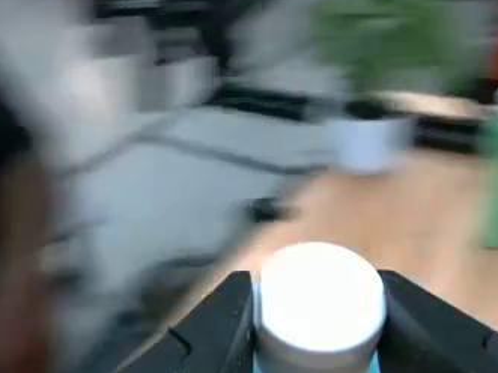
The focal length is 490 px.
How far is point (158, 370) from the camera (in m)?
0.063
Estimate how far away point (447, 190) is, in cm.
61.0
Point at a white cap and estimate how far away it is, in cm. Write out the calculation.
Pixel: (319, 301)
Edge pixels: (256, 324), (382, 324)
Size in the image = 382 - 256 = 126 px
Physical size ≈ 2.4 cm
Distance = focal length * physical size / size in the image = 490 * 2.4 / 126 = 9.3 cm
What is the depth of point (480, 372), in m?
0.062
